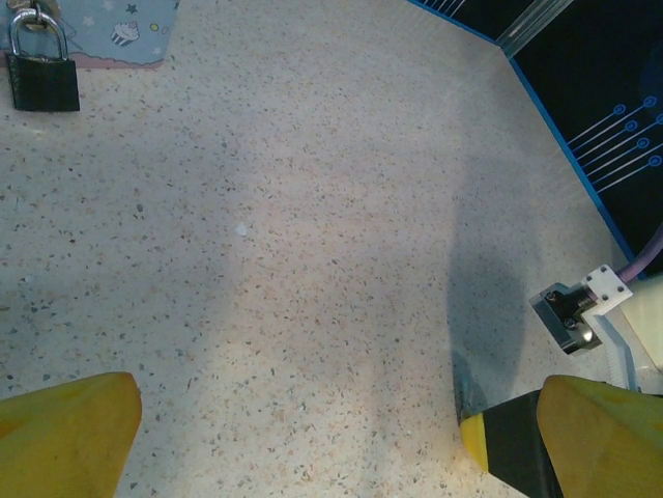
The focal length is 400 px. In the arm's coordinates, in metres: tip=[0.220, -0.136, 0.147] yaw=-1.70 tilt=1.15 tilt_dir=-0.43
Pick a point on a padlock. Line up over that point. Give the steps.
Padlock: pixel (45, 83)
Where the gripper would land: (179, 455)
Error right in the image ≈ -0.117 m
Error up in the image ≈ 0.174 m
Image right, in the arm's axes = (cos(yaw), sin(yaw)) = (cos(-1.70), sin(-1.70)) = (-0.129, -0.992)
Image up, in the arm's axes = (-sin(yaw), cos(yaw)) = (0.992, -0.129)
Move = error right × image right + error up × image up = -0.117 × (-0.129, -0.992) + 0.174 × (0.992, -0.129) = (0.188, 0.094) m
New position = tip + move = (0.220, -0.136) + (0.188, 0.094) = (0.408, -0.042) m
Distance to move = √(0.188² + 0.094²) = 0.210 m
Lined up before moving (within 0.02 m)? 0.210 ≥ 0.02, so no
